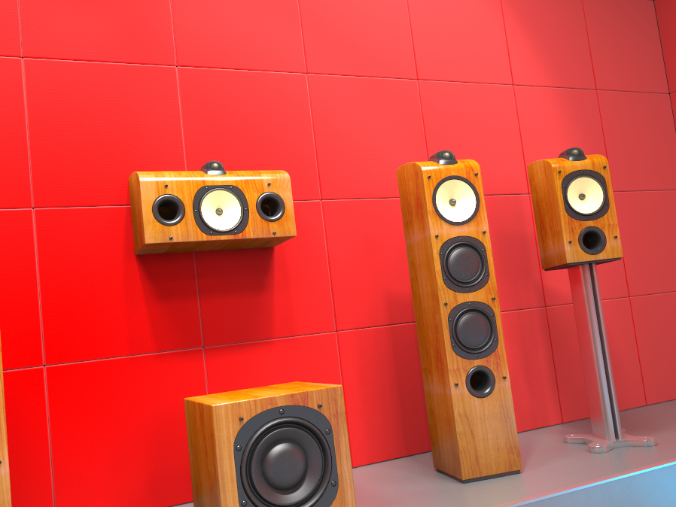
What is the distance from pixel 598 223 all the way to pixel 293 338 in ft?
3.77

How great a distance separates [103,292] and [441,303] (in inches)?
42.9

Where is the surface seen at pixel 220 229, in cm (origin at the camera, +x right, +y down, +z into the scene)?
(-37, -8, 212)

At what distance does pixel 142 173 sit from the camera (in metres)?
2.07

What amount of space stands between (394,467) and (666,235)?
6.15 feet

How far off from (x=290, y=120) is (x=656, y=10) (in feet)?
7.16

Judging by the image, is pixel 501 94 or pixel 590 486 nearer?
pixel 590 486

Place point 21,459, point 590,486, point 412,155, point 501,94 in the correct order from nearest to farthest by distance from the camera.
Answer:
point 590,486 < point 21,459 < point 412,155 < point 501,94

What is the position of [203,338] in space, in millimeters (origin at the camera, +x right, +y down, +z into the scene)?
(-460, 290, 2274)

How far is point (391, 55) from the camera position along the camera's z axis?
9.07 ft

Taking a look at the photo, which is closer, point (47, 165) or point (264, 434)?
point (264, 434)

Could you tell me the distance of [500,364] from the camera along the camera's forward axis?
2.10 metres

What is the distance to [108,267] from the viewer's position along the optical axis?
7.15ft

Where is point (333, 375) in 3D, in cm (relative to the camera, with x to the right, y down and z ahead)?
(-2, 45, 245)

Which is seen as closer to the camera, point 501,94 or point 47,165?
point 47,165

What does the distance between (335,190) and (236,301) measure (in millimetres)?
581

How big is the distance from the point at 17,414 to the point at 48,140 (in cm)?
87

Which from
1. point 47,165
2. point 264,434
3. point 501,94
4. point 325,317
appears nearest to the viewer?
point 264,434

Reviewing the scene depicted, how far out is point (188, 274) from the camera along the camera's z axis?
7.49 feet

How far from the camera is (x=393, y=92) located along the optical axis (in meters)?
2.74

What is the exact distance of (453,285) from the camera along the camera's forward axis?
2.10m

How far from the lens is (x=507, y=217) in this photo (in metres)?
2.89

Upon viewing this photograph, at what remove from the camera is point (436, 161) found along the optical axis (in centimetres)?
218
